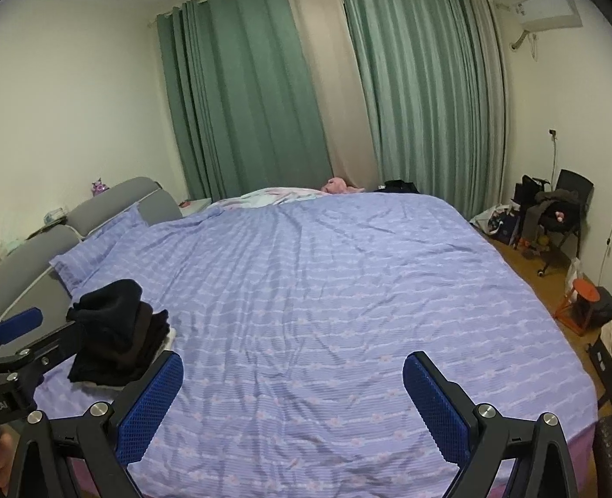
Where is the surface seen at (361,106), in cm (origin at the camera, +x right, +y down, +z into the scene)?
(48.7, -124.0, 207.6)

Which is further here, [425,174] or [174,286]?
[425,174]

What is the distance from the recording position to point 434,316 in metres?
0.693

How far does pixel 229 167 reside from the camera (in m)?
2.403

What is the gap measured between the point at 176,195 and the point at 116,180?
885mm

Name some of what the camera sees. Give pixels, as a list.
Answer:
- orange stool [581,304]

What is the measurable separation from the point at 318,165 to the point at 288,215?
3.493 feet

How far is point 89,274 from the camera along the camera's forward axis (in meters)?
0.942

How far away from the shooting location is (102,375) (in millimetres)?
509

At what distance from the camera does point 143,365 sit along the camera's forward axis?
21.79 inches

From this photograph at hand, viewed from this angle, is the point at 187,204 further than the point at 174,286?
Yes

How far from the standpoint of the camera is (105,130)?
144.5cm

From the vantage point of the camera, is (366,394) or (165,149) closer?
(366,394)

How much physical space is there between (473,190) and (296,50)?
212.6cm

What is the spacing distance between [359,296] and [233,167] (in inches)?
80.06

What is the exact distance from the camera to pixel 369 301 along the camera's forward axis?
30.95 inches

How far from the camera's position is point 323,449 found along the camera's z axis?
410 mm

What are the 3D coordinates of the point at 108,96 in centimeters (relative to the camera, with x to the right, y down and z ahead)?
(-148.4, -122.5, 139.4)
